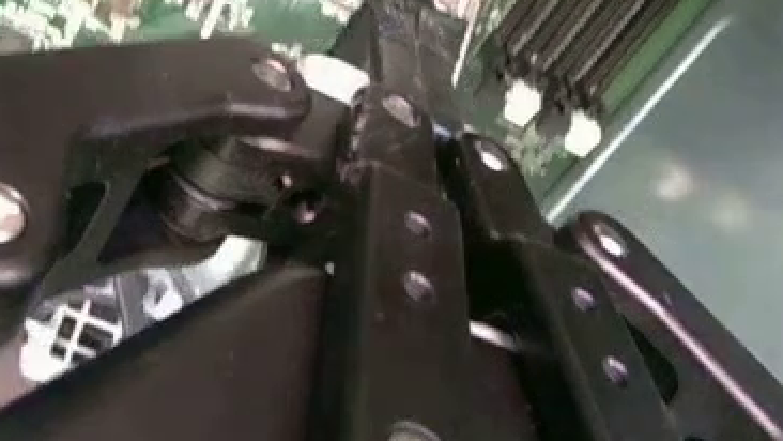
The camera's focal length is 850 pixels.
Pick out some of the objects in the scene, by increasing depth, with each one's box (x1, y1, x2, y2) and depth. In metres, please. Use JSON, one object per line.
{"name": "white plastic part", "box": [503, 79, 543, 128], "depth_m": 0.227}
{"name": "white plastic part", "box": [563, 109, 603, 158], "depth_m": 0.232}

